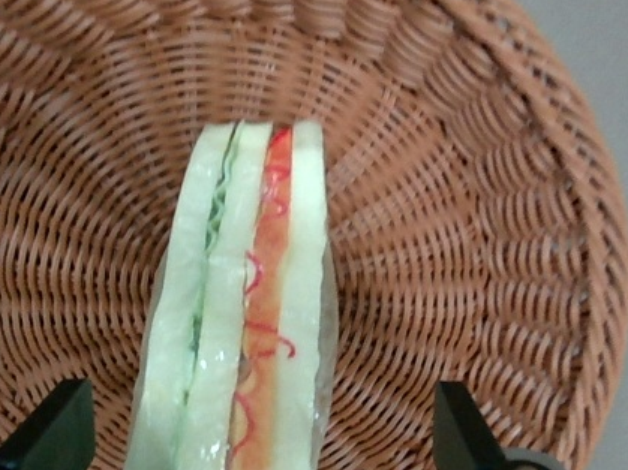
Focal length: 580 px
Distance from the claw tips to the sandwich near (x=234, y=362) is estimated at 0.5 inches.
